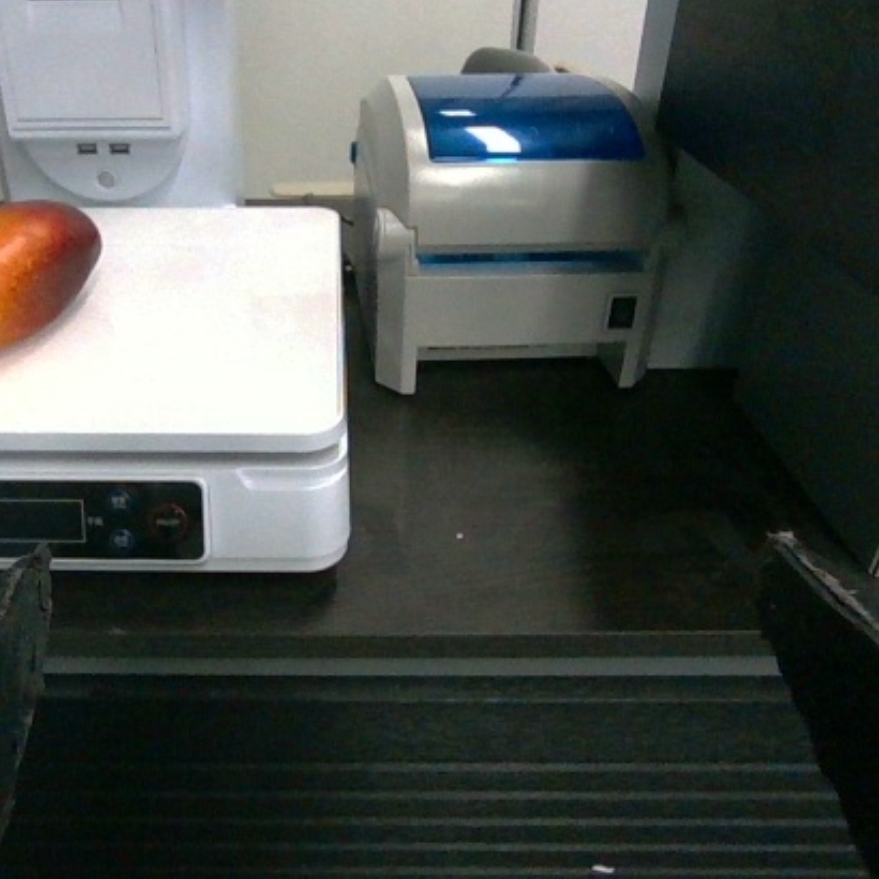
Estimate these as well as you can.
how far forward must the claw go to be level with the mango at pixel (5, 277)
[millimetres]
291mm from the fingertips.
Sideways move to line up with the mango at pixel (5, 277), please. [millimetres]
Something like 156mm to the left.
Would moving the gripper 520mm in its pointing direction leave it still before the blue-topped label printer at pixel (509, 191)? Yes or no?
No
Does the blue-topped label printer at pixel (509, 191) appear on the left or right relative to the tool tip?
For the blue-topped label printer at pixel (509, 191), it's right.
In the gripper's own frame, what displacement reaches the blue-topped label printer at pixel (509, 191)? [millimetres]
The TCP reaches the blue-topped label printer at pixel (509, 191) after a tool-frame translation of 98mm to the right, 86mm down and 415mm forward.
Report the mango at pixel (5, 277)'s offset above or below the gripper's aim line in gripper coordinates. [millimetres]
The up/down move of the end effector in its own frame that lines it up with the mango at pixel (5, 277) is 89mm down.
